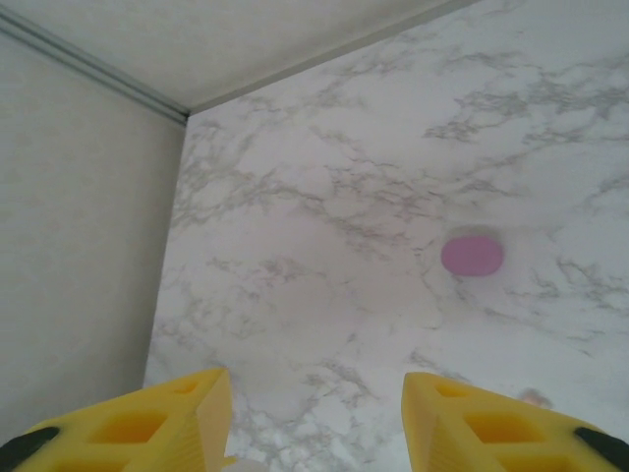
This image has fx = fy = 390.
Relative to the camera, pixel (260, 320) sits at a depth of 59 cm.
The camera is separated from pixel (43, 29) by 66 cm.
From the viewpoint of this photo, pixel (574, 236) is 37 cm away.
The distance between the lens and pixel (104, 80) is 76 cm.
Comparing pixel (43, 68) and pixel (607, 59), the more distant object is pixel (43, 68).
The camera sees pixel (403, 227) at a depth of 48 cm.
